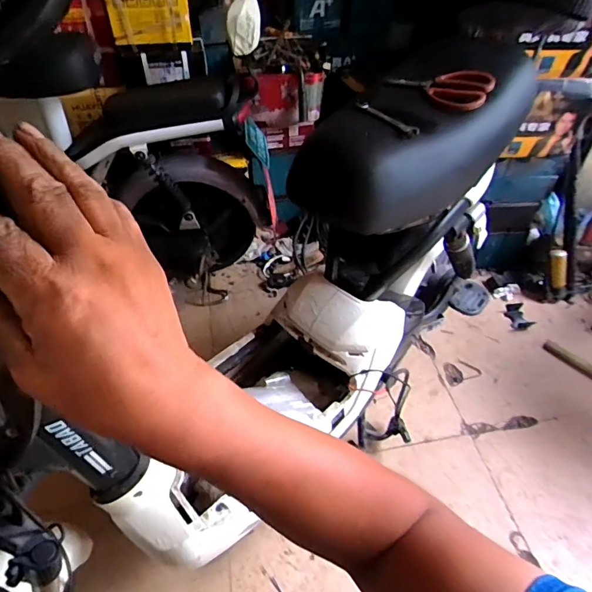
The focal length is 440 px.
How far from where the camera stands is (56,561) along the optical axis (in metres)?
0.455

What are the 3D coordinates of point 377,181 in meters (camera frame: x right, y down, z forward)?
(0.112, -0.157, 0.604)

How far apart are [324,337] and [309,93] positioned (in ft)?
2.462

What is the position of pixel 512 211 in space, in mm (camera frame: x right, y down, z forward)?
(730, -286, 1481)

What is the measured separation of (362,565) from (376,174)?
0.457m

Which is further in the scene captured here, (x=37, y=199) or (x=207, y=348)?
(x=207, y=348)

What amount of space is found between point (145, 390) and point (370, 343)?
580 mm

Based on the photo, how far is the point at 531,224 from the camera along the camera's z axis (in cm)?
157.2

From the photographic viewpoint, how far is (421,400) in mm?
1167

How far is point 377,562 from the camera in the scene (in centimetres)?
35.6

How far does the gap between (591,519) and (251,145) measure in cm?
116.5

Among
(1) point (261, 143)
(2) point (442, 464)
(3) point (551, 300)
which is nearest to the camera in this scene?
(2) point (442, 464)

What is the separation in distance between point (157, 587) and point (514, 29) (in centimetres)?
119.9

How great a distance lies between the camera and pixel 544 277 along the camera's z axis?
5.129 feet

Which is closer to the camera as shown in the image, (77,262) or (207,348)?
(77,262)

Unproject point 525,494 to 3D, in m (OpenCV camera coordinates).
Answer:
(0.524, 0.453, 1.003)

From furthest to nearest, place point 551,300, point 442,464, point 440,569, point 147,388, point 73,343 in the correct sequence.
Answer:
point 551,300 > point 442,464 > point 440,569 > point 147,388 > point 73,343

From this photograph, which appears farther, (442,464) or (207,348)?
(207,348)

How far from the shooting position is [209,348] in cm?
124.6

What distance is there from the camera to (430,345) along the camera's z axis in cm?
130.8

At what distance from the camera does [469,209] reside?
0.807m

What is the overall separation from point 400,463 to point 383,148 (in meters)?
0.757

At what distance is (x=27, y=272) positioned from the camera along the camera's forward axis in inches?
8.04
